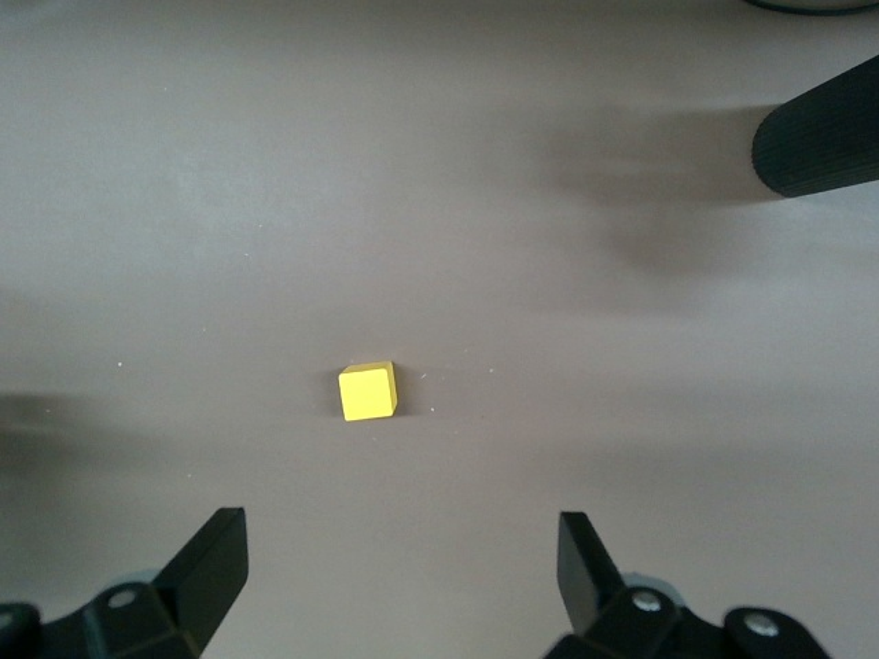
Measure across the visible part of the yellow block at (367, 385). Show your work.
Actual span ≈ 5.6 cm
Endpoints: (365, 364), (372, 418)
Span in the image = √((372 - 365)² + (418 - 364)²) = 54 px
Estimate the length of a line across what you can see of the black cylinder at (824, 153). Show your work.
Actual span ≈ 8.6 cm
Endpoints: (811, 90), (832, 189)
Span in the image = √((832 - 811)² + (189 - 90)²) = 101 px
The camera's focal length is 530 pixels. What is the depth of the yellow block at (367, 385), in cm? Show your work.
Distance from the camera = focal length × actual span / span in the image = 530 × 5.6 / 54 = 55.0 cm
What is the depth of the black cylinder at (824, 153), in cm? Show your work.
Distance from the camera = focal length × actual span / span in the image = 530 × 8.6 / 101 = 45.1 cm
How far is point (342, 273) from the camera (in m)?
0.57
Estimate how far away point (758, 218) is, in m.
0.55
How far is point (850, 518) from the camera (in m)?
0.59
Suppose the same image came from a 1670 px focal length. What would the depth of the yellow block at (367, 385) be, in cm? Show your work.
Distance from the camera = focal length × actual span / span in the image = 1670 × 5.6 / 54 = 173.2 cm
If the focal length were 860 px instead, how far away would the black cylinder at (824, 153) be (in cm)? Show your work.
Distance from the camera = focal length × actual span / span in the image = 860 × 8.6 / 101 = 73.2 cm
